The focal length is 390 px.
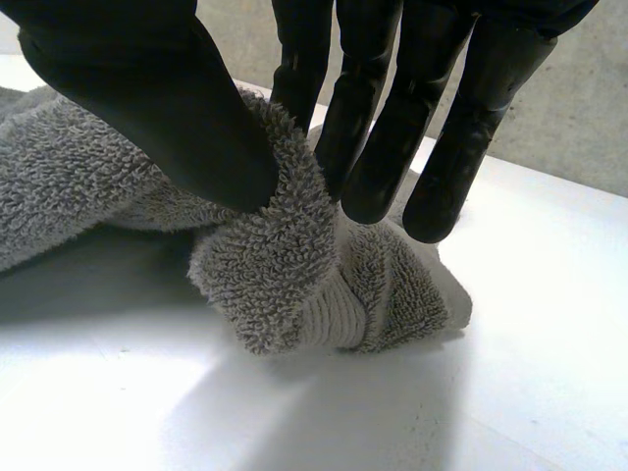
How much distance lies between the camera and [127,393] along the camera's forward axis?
151 mm

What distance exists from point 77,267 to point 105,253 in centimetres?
1.7

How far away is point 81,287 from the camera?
7.77 inches

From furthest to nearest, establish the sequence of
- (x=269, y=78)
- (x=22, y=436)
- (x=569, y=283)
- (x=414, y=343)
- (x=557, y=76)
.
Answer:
(x=269, y=78) > (x=557, y=76) > (x=569, y=283) > (x=414, y=343) > (x=22, y=436)

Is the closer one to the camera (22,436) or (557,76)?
(22,436)

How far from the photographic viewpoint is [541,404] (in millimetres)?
178

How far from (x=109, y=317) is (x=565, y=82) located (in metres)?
0.633

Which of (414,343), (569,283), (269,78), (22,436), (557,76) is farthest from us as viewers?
(269,78)

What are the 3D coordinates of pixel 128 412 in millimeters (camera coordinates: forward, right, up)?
(144, -69, -68)

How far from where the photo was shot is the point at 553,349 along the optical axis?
0.215 m

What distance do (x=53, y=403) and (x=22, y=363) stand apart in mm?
26

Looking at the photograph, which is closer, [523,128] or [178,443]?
[178,443]

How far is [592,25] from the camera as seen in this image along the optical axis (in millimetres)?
507

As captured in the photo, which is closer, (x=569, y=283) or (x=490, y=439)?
(x=490, y=439)

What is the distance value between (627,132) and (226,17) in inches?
28.71

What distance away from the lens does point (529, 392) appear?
18.4 cm

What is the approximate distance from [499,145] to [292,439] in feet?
1.966

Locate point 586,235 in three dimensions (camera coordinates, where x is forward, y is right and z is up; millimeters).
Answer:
(396, 285, -3)

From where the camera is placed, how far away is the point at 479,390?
0.589 feet

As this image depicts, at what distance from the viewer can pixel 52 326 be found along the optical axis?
173 mm

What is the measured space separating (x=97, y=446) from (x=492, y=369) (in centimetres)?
17.6

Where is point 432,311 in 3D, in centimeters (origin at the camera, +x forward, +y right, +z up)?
(17.3, 5.5, -3.6)

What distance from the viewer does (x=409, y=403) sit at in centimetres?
16.7
